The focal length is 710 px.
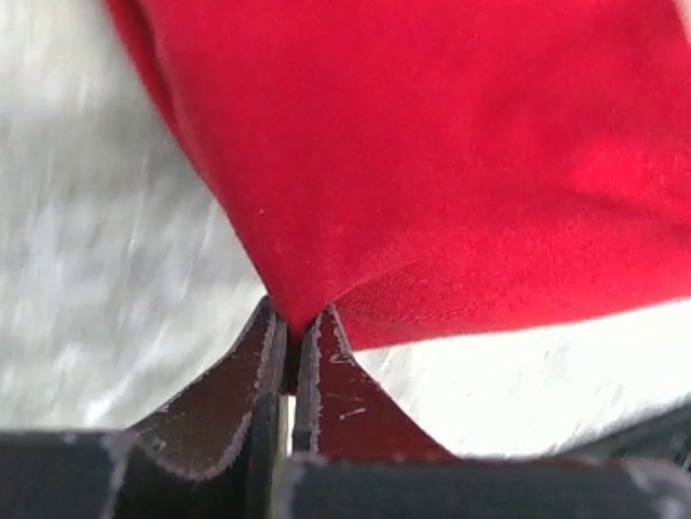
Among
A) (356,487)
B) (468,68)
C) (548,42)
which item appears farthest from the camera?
(548,42)

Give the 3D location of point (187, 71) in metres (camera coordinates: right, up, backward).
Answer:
(-0.052, 0.061, -0.229)

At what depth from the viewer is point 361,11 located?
0.869 ft

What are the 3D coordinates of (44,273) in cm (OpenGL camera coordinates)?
(-10.0, -0.4, -23.3)

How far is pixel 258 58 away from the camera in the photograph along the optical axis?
244 millimetres

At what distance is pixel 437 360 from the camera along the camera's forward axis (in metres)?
0.356

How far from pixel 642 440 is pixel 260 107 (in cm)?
38.5

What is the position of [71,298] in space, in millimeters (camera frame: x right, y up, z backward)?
(-93, -13, -240)

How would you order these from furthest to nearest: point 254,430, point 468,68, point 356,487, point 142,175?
point 468,68 > point 142,175 > point 254,430 > point 356,487

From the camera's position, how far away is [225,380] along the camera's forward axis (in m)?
0.098

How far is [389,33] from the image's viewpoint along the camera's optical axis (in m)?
0.272

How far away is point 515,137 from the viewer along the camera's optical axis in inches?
11.72

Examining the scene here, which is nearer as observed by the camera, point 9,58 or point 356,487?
point 356,487

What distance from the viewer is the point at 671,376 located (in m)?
0.502

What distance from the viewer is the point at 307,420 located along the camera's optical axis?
8.6 centimetres

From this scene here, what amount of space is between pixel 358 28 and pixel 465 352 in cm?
17.8

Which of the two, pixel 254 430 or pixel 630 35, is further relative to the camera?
pixel 630 35

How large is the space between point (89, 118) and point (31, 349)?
0.262 ft

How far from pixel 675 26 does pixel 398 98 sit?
172mm

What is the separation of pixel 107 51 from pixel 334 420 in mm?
180

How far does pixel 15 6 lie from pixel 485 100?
0.596 feet

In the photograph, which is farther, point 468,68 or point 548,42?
point 548,42

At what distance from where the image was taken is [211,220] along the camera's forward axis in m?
0.263
